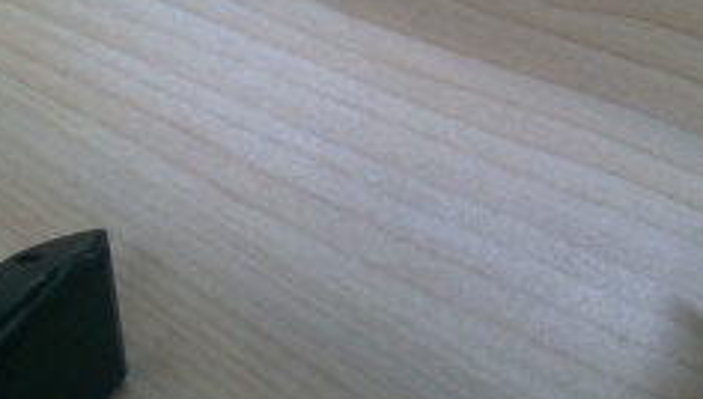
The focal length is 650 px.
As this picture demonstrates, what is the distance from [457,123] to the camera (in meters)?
0.116

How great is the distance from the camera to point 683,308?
0.099 metres

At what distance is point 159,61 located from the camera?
0.409 feet

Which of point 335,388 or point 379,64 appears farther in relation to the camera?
point 379,64

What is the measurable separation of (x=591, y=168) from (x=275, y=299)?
5.8 cm

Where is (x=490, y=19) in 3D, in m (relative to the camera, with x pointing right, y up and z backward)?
(0.028, 0.036, -0.128)

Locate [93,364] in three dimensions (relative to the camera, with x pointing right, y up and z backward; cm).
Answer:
(-3.0, -1.9, -7.6)

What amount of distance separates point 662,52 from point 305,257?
0.261ft

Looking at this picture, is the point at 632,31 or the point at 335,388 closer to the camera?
the point at 335,388

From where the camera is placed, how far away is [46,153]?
0.379 ft

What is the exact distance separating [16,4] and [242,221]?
0.228 ft

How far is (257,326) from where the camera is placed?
100 mm

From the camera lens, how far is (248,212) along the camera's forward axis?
0.109 m

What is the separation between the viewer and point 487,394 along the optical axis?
0.310ft

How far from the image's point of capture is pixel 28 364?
6.3 cm

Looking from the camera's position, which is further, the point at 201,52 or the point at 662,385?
the point at 201,52

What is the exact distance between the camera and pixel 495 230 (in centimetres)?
10.7

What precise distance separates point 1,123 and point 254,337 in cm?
6.3

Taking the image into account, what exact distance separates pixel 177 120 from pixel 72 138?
0.019 m

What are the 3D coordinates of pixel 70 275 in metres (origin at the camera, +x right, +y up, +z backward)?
(-0.030, -0.008, -0.070)
